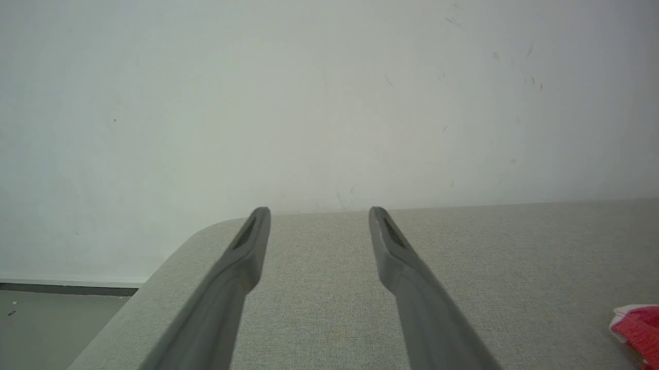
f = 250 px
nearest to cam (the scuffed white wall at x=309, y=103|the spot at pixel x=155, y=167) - the scuffed white wall at x=309, y=103
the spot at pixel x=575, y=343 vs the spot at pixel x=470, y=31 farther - the spot at pixel x=470, y=31
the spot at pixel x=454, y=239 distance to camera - 34.9 centimeters
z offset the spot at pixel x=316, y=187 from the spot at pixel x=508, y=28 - 17.5 centimeters
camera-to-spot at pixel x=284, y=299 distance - 29.8 centimeters
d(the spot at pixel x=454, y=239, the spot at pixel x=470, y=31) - 37.0 centimeters
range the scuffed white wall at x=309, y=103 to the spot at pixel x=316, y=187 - 19.8 centimeters
